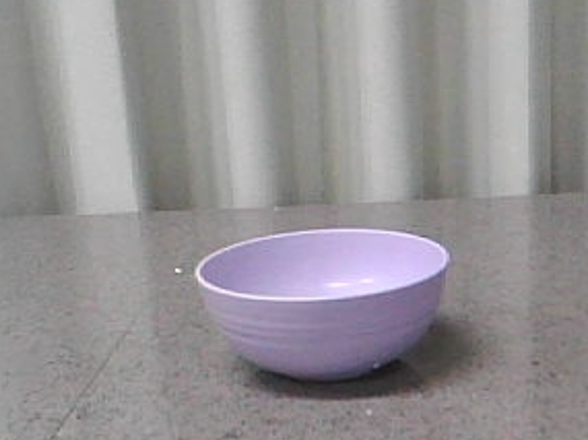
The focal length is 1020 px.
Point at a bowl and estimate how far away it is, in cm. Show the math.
Position in the image: (312, 304)
Edge pixels: (205, 304), (438, 304)
Apparent size = 438 − 205 = 233 px
Real size ≈ 11.6 cm
Distance from the camera = focal length × real size ÷ apparent size = 1020 × 11.6 ÷ 233 = 50.8 cm
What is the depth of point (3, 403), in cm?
52.1
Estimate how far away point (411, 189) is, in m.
0.95
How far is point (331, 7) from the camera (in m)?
0.91
